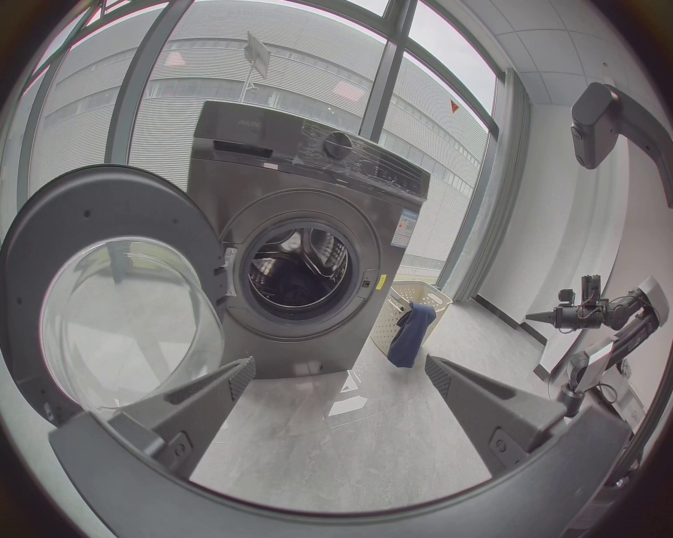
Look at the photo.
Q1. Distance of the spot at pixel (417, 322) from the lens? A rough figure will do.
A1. 720 millimeters

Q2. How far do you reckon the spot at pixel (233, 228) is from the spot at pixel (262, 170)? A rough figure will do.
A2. 141 millimeters

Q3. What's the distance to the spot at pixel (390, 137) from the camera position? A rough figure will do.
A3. 1070 millimeters

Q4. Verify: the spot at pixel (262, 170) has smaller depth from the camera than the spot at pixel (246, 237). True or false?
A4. true

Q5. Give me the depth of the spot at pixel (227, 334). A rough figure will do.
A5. 464 millimeters

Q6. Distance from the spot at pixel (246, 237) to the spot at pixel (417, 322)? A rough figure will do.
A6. 712 millimeters

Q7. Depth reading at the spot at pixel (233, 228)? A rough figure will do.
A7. 361 millimeters

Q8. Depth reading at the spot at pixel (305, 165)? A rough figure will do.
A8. 340 millimeters

